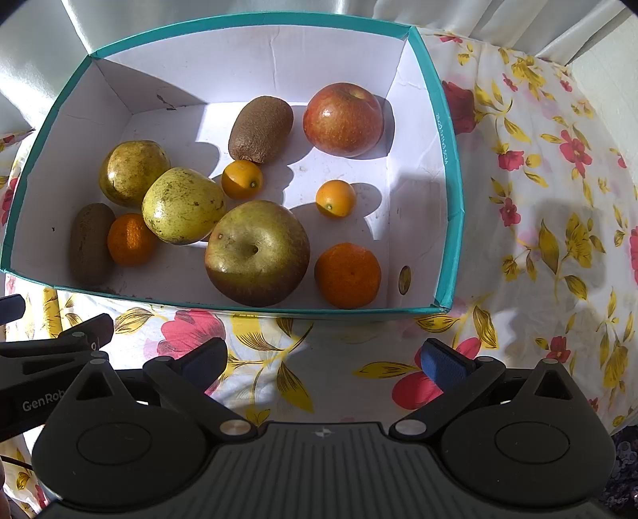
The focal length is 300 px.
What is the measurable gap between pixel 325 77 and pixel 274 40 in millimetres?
58

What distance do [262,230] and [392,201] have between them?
0.361 ft

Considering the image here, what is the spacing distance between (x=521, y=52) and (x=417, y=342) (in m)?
0.477

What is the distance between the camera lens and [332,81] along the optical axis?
22.0cm

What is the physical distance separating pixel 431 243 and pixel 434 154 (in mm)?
51

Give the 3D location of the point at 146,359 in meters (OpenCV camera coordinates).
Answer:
(-0.145, 0.074, 0.205)

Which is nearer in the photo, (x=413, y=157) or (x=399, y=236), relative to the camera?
(x=413, y=157)

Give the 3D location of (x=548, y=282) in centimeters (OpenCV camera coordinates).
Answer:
(22.0, 1.2, 23.0)

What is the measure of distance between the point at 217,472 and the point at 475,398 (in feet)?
0.197

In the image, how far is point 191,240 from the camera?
19.3 centimetres

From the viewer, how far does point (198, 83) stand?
21.7 centimetres

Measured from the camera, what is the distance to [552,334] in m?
0.221

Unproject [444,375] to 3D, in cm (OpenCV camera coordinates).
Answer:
(4.9, 4.3, 10.8)

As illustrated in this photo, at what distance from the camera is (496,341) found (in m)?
0.218

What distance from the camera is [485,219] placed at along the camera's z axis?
0.236m

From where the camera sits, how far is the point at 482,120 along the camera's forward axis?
0.256 metres

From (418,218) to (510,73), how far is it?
0.325 m

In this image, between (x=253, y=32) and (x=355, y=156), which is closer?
(x=253, y=32)

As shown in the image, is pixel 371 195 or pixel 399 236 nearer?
pixel 399 236

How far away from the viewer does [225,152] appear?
0.780 feet

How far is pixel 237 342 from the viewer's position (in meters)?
0.211
